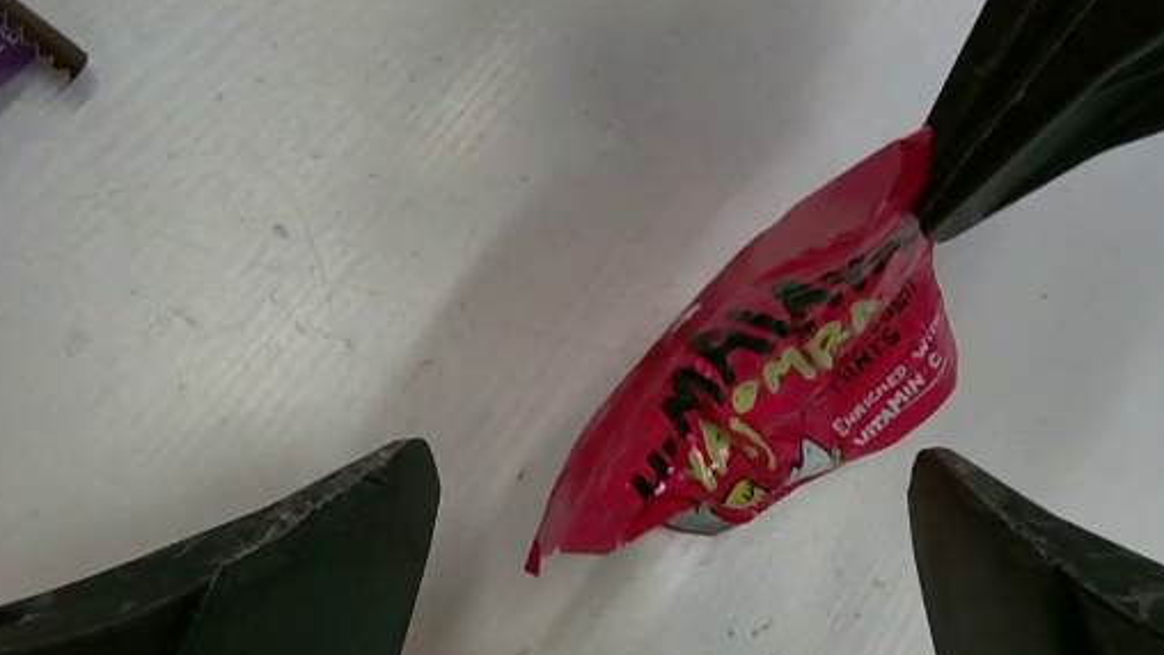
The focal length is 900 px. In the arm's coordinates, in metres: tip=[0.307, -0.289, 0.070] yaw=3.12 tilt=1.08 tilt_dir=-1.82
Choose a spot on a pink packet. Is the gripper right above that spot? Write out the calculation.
Pink packet: at (775, 404)
Where the gripper would land: (651, 468)
Gap right in the picture ≈ 0.023 m
Gap up in the picture ≈ 0.012 m
Picture right, in the arm's axes = (cos(yaw), sin(yaw)) = (cos(3.12), sin(3.12)) = (-1.000, 0.022)
Picture up, in the arm's axes = (-sin(yaw), cos(yaw)) = (-0.022, -1.000)
Move = gap right · picture right + gap up · picture up = 0.023 · (-1.000, 0.022) + 0.012 · (-0.022, -1.000) = (-0.023, -0.011) m
New position = tip + move = (0.307, -0.289) + (-0.023, -0.011) = (0.284, -0.300) m
Length of the move = √((-0.023)² + (-0.011)²) = 0.025 m
Lined up (within 0.02 m)? 0.025 ≥ 0.02, so no
